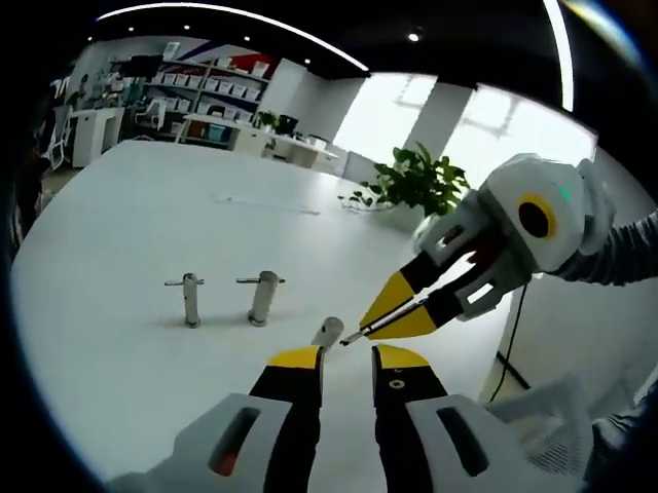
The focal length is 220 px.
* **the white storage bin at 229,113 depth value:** 356.0 centimeters.
